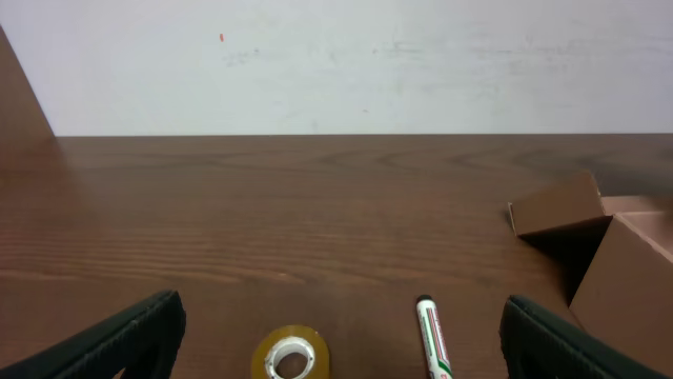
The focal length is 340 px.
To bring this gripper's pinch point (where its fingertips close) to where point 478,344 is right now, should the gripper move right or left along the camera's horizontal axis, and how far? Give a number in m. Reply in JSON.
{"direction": "right", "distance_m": 0.109}

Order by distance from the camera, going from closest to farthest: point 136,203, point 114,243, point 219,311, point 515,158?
point 219,311, point 114,243, point 136,203, point 515,158

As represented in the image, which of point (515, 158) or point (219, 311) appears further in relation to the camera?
point (515, 158)

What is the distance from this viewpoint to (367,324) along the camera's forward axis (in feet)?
0.926

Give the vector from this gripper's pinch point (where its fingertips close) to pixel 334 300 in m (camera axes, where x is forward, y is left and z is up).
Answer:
(0.209, 0.004, -0.065)

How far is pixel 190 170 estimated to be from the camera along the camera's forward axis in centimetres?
51.6

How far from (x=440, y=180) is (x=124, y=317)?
44.3 centimetres

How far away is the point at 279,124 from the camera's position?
59.2 cm

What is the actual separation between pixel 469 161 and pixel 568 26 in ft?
0.777

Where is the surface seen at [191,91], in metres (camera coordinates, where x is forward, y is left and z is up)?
(0.566, 0.247, 0.165)

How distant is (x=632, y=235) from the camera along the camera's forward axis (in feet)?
0.708

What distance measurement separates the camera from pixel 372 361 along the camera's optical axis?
0.255 m

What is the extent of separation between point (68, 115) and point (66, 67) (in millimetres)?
89

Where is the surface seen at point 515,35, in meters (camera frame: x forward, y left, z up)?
(0.499, -0.259, 0.228)

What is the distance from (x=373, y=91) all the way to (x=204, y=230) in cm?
33.5

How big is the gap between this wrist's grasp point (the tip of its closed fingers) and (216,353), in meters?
0.214

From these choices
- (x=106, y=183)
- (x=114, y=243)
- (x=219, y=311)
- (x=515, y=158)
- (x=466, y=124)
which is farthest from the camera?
(x=466, y=124)

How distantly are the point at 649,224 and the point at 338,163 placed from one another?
365mm

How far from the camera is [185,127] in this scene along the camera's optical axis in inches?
23.79

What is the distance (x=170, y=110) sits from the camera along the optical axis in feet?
1.928

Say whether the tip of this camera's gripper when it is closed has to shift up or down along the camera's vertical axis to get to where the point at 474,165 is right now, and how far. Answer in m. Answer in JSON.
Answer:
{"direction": "up", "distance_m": 0.070}

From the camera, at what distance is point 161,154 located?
0.564m

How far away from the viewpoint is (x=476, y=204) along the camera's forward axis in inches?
16.68

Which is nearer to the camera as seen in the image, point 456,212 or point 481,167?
point 456,212

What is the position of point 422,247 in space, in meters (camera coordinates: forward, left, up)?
(0.360, -0.086, -0.061)

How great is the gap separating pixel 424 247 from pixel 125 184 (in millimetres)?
419

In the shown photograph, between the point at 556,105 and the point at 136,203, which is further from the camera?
the point at 556,105
